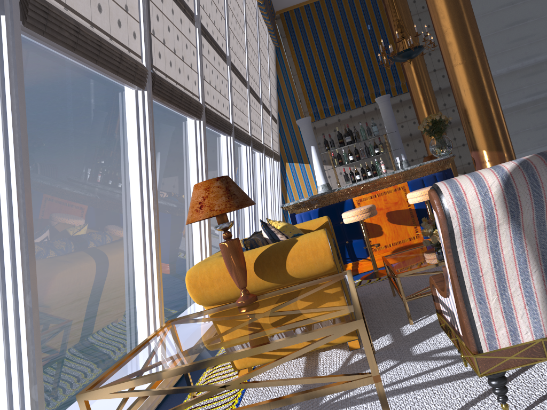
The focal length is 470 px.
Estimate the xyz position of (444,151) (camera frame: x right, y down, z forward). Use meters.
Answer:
(2.00, -0.73, 5.91)

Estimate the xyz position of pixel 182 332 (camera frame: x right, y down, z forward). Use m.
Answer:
(-0.68, 0.83, 3.18)

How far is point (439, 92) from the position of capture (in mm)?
11979

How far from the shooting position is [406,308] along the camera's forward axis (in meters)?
3.30

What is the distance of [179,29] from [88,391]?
3371 millimetres

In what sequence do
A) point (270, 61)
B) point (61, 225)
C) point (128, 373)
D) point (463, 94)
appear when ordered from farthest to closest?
point (61, 225) → point (270, 61) → point (463, 94) → point (128, 373)

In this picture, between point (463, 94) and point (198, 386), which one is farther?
point (463, 94)

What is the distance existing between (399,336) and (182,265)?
66.3 feet

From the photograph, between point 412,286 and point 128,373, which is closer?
point 412,286

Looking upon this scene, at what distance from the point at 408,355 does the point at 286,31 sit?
10.8 m

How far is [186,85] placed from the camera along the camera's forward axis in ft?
14.7

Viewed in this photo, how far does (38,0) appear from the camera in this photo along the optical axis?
2.13m

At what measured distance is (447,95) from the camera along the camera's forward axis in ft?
39.3

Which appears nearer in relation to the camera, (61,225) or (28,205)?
(28,205)

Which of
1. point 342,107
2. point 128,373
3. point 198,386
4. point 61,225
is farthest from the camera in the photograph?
point 61,225

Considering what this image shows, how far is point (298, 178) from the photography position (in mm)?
12395

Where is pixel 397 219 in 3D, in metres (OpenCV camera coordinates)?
(1.37, 0.12, 5.73)

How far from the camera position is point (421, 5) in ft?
39.2

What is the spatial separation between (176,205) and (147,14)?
64.4 feet

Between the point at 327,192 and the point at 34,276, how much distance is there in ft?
13.1

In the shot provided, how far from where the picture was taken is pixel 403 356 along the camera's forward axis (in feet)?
9.19

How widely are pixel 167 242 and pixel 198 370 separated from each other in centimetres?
1890

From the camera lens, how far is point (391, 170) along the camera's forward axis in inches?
280
